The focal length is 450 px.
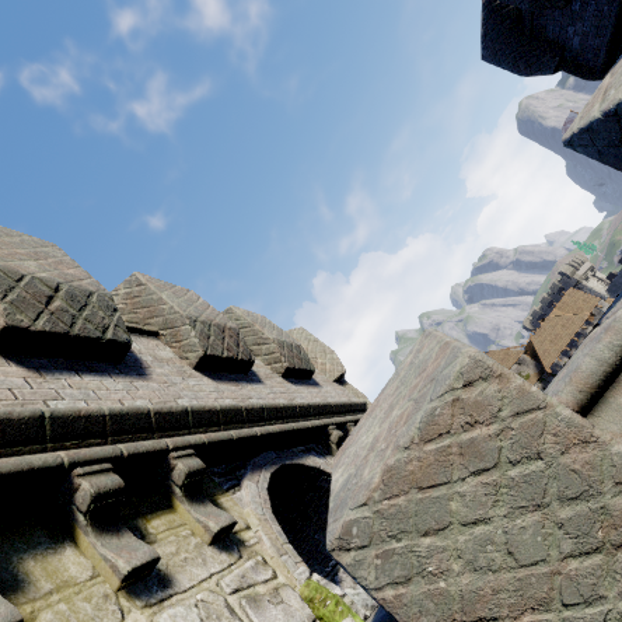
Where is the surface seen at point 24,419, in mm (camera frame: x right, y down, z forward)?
(-2010, 785, 3208)

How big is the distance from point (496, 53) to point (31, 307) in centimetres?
1142

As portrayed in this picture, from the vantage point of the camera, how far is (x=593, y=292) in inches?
2533

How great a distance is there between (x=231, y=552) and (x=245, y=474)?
4.43ft

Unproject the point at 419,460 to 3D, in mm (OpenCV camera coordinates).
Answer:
(558, 770, 2199)

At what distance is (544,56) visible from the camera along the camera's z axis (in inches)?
407

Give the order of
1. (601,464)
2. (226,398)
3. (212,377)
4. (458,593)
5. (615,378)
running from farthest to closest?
1. (212,377)
2. (226,398)
3. (615,378)
4. (458,593)
5. (601,464)

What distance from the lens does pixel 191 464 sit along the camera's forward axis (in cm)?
418

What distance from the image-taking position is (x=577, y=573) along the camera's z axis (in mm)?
1828

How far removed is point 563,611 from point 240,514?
11.0ft

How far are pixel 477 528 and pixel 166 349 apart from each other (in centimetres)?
500

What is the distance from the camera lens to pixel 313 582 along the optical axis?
395 centimetres

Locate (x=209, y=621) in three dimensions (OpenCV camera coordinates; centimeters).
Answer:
(-73, 226, 309)

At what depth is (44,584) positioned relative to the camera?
2.69m

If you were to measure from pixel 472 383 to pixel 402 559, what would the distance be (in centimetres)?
96

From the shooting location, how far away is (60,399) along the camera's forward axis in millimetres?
3726

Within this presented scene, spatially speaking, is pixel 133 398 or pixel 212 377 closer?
pixel 133 398

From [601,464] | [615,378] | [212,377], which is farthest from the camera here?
[212,377]

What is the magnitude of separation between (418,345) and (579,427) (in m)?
1.51

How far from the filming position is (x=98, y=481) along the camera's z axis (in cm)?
328

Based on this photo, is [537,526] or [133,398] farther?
[133,398]

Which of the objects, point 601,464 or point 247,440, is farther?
point 247,440

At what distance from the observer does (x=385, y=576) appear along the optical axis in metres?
2.16
